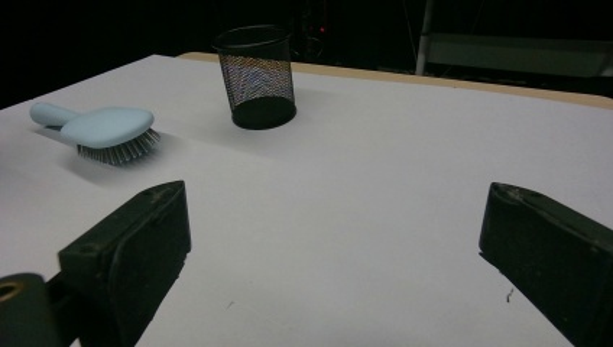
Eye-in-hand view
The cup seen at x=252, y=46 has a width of 0.07 meters.
